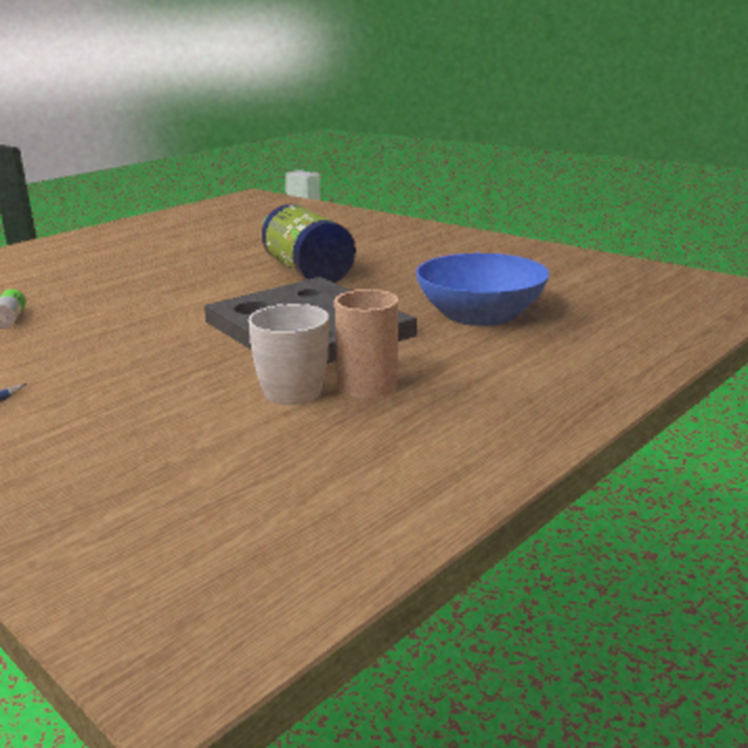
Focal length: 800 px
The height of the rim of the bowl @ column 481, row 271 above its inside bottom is 35 mm.
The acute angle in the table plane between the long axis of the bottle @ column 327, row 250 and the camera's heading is 28°.
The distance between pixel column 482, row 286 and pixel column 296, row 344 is 302 mm.
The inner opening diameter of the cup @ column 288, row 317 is 58 mm.
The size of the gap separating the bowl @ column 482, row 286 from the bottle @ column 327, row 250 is 104 mm.
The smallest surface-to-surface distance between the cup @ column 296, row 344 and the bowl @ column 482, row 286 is 150 mm.
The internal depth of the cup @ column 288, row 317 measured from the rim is 60 mm.
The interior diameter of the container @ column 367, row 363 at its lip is 44 mm.
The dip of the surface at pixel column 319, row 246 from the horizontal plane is 90°.
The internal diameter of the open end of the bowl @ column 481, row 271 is 120 mm.
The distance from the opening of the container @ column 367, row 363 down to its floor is 70 mm.
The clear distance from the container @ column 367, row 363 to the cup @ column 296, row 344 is 6 mm.
